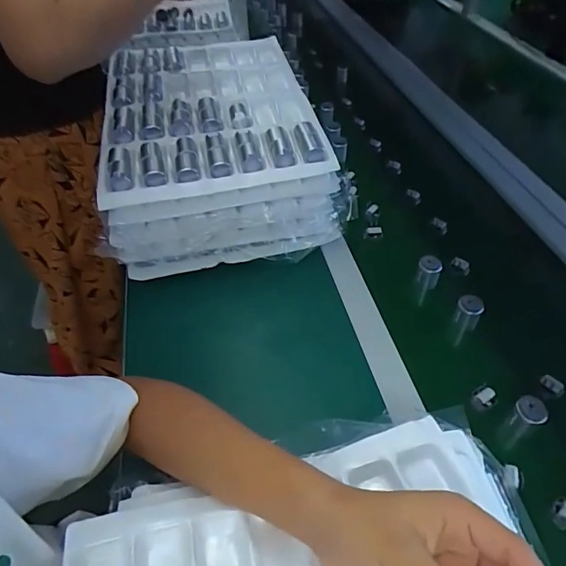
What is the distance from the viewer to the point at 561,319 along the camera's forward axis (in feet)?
2.285

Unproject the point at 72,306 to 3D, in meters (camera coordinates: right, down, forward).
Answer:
(-0.395, 0.045, 0.852)

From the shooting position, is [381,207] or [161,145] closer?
[161,145]

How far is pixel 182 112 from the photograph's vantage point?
69.9 centimetres

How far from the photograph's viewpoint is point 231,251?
67.4 centimetres

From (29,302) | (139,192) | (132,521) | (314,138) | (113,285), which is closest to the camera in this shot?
(132,521)

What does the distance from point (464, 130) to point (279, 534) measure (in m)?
0.942

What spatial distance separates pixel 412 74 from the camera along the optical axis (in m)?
1.344

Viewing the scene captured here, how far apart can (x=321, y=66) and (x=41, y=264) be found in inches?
36.81

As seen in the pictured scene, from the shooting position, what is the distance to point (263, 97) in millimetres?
771

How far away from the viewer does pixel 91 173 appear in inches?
29.38

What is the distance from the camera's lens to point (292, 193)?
633 millimetres

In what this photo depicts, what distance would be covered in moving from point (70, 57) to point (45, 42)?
2.6cm

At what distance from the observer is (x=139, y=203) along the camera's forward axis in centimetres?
59.4

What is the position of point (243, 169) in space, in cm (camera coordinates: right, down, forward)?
(-5.4, -15.5, 62.1)

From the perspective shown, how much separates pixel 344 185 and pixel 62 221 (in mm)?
462

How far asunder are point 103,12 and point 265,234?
334mm

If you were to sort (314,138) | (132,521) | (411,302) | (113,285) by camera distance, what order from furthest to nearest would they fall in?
(113,285)
(411,302)
(314,138)
(132,521)

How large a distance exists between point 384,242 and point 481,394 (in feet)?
0.948

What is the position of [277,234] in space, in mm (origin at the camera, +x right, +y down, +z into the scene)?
(-7, -71, 671)

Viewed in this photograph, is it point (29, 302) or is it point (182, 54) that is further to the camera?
point (29, 302)

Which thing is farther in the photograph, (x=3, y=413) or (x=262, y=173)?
(x=262, y=173)

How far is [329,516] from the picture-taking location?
0.290 metres
